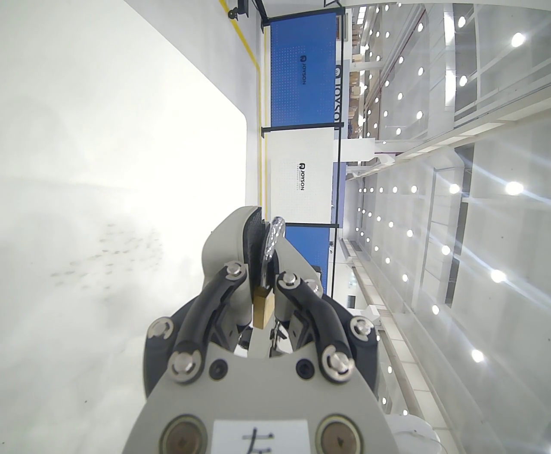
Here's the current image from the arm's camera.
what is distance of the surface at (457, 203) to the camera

13 feet

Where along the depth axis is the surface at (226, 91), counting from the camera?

7 feet

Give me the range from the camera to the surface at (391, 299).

19 feet

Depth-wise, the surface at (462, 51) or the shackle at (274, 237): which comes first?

The shackle at (274, 237)

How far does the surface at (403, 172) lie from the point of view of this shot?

18 feet

